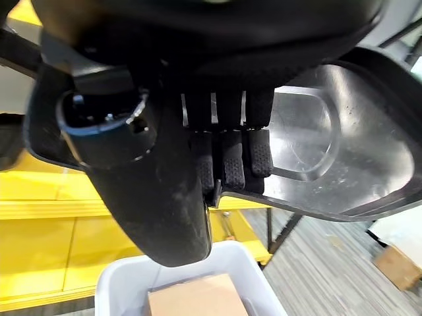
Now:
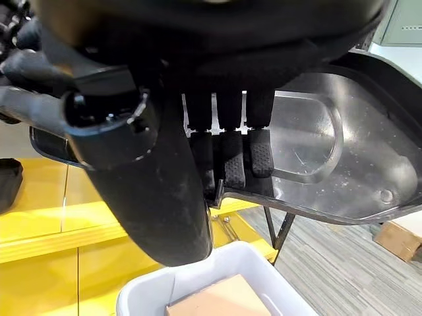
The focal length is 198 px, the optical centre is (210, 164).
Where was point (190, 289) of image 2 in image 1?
[174, 279]
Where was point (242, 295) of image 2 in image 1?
[225, 295]
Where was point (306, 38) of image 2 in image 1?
on the gripper
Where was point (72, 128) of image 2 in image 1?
on the gripper
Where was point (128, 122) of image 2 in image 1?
on the gripper
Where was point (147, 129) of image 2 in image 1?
on the gripper
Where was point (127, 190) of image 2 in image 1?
on the gripper
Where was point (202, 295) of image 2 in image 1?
[186, 287]
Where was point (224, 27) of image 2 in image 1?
on the gripper
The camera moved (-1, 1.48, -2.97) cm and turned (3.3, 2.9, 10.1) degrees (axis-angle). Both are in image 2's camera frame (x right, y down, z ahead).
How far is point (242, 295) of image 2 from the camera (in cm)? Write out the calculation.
Match in image 1: (225, 295)
Lens distortion: small
Without the rotation = (225, 295) rotated by (-3.3, -2.9, -10.1) degrees = (240, 307)
Shift in y = 307 − 295 = 12 px
Pixels from centre = 307 − 164 = 143 px
Depth = (focal length × move down − pixels from centre × move ahead) / shift = (198 × 1.48 − 143 × (-2.97)) / 12 = (293.04 − (-424.71)) / 12 = 717.75 / 12 = 59.8 cm
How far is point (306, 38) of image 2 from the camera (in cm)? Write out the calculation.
Match in image 1: it moves with the camera, so can't triangulate
Depth ≈ 4.6 cm
